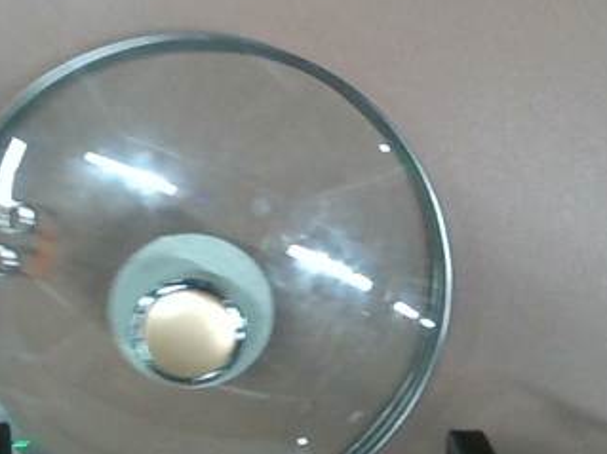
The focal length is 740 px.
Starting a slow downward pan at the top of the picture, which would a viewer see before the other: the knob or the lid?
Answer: The lid
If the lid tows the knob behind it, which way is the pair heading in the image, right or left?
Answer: Right
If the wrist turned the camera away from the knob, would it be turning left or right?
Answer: Right
